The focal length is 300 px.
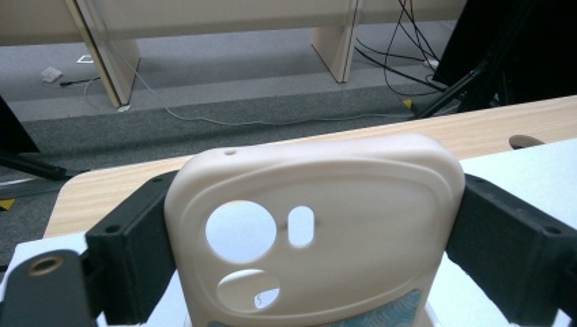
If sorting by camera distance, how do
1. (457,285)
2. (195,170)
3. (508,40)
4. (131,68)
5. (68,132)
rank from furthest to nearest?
1. (131,68)
2. (68,132)
3. (508,40)
4. (457,285)
5. (195,170)

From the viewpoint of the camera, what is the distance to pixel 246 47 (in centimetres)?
206.4

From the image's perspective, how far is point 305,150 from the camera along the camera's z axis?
0.247ft

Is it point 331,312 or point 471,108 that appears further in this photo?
point 471,108

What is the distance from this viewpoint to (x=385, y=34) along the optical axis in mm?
2202

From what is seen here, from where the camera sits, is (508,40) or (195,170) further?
(508,40)

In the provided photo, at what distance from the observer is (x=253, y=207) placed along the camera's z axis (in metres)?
0.273

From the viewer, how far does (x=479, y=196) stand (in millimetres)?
79

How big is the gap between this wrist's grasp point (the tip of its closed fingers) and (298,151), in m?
0.040

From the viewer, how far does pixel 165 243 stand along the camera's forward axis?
7.9 centimetres

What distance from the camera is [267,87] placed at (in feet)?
5.535

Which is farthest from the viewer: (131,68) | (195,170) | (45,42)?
(131,68)

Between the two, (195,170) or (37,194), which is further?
(37,194)

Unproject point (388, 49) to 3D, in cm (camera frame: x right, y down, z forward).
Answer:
(69.4, -78.5, 202.6)

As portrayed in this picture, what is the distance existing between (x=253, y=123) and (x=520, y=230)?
1.422 m

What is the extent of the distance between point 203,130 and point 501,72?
4.325ft

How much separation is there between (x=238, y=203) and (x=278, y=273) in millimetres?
196

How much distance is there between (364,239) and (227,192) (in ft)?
0.132

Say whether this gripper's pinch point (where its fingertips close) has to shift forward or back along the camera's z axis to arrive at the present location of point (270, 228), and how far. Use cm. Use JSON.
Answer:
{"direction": "forward", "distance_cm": 14.3}

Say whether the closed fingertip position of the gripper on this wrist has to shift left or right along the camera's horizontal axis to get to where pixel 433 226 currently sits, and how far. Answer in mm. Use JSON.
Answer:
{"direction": "right", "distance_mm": 33}

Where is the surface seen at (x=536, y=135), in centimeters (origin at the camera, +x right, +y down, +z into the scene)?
(33.3, -3.8, 39.1)

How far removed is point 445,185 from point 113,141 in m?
1.529

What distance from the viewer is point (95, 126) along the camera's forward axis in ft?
4.646

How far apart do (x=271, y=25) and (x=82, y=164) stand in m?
1.061

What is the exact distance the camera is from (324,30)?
1806 millimetres

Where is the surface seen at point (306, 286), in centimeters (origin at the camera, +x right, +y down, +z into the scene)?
(0.6, 3.7, 8.8)

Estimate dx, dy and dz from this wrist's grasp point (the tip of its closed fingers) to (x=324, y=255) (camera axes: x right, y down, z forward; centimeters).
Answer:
(0.1, 1.9, -2.9)
